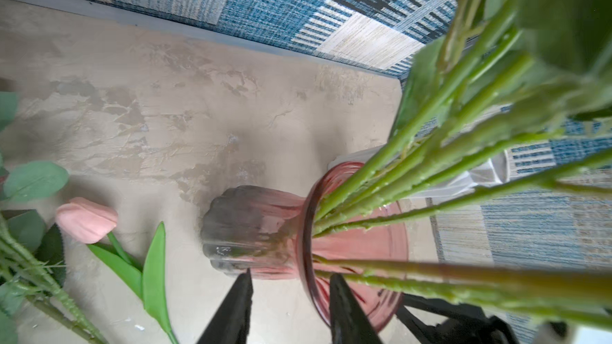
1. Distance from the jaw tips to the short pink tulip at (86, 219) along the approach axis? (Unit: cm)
9.9 cm
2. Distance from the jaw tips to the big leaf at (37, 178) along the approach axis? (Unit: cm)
9.6 cm
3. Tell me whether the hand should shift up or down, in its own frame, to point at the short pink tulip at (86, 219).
down
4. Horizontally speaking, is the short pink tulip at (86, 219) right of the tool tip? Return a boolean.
false
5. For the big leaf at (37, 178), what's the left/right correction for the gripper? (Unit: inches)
left 8.0 in
